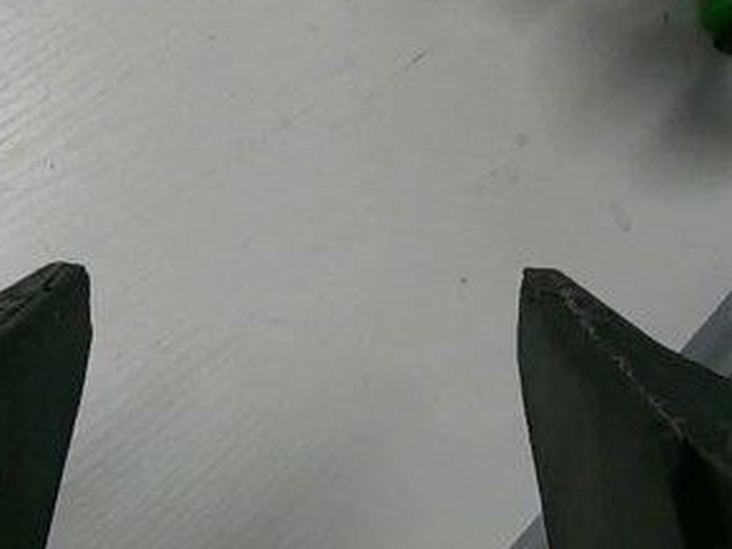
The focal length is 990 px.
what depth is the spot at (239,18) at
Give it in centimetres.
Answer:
Depth: 33.1 cm.
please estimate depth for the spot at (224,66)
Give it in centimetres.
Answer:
Close to 32.6 cm.
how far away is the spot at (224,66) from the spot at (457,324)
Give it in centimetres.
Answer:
It comes to 12.2 cm.
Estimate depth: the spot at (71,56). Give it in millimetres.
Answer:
It's 304 mm away.
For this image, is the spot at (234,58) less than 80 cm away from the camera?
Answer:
Yep
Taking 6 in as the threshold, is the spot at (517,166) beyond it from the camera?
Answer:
Yep
